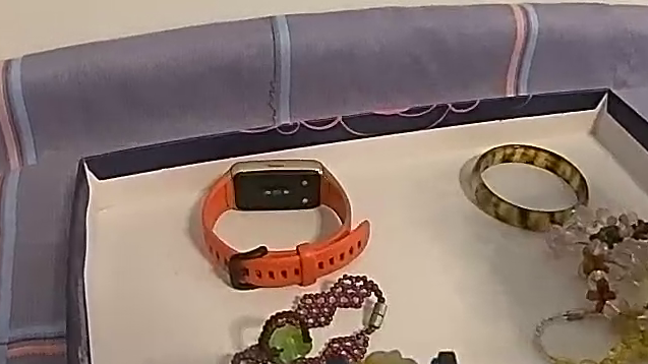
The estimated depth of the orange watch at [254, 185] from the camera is 28.0 cm.
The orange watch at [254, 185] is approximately 6.7 cm in width.
